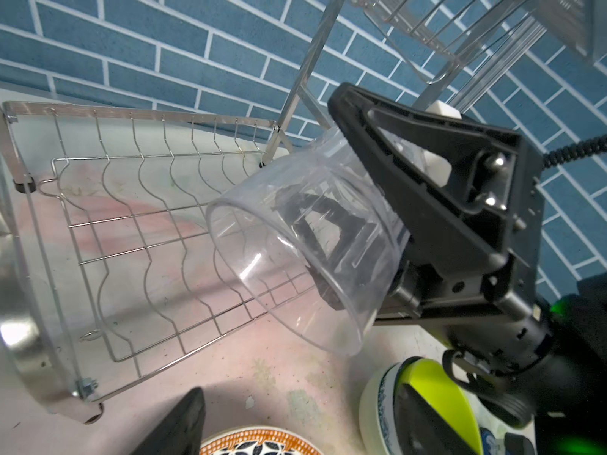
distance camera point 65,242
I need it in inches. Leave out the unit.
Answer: 10.0
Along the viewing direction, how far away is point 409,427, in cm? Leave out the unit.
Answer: 7.5
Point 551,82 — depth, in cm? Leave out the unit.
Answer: 53.2
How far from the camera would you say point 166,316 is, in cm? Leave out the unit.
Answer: 26.2
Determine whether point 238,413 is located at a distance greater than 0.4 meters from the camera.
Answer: no
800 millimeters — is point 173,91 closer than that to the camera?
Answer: yes
